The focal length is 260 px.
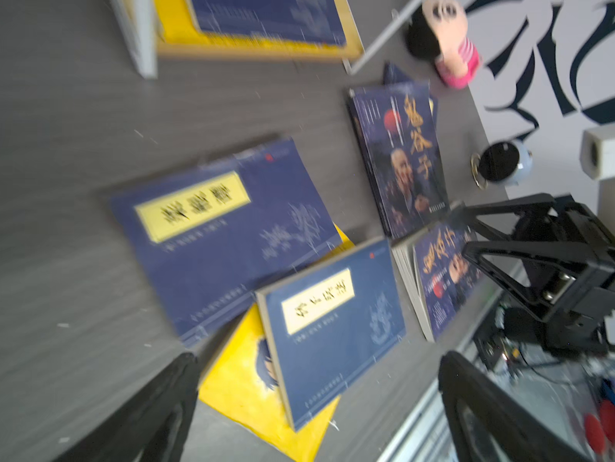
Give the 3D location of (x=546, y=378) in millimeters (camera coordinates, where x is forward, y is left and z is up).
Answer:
(551, -521, -299)

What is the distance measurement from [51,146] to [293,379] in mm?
277

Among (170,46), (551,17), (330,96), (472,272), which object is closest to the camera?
(170,46)

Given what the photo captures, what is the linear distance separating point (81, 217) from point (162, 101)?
12.4 centimetres

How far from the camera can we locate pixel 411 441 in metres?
0.35

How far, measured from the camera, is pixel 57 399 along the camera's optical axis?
19.6 centimetres

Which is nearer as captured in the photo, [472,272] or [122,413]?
[122,413]

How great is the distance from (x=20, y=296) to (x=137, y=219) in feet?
0.28

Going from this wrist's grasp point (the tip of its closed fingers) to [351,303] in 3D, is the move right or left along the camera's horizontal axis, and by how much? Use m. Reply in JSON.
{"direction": "right", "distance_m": 0.049}

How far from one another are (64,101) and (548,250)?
0.41 metres

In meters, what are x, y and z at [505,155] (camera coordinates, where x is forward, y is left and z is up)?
(0.493, -0.395, 0.141)

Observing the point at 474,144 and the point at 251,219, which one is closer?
the point at 251,219

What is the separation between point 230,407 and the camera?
0.23 m

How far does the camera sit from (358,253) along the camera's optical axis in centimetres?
30.8

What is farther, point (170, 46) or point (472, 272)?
point (472, 272)

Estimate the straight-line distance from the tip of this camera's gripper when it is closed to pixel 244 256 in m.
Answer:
0.18

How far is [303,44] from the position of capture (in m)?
0.29

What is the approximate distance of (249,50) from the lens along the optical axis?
10.76 inches

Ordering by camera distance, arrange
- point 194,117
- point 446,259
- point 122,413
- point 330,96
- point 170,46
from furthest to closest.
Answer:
1. point 446,259
2. point 330,96
3. point 194,117
4. point 170,46
5. point 122,413

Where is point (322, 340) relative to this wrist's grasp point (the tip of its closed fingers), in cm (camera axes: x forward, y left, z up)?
(17.9, -1.4, -6.0)

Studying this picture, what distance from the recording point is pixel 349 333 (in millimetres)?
296

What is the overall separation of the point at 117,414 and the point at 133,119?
252mm

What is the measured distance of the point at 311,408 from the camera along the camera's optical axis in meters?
0.26

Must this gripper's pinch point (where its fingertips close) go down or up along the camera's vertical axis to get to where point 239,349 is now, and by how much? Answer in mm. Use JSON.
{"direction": "down", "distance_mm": 55}

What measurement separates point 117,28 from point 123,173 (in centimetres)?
13.3

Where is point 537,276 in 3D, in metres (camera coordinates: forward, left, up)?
(0.211, -0.194, -0.035)

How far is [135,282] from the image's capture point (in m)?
0.23
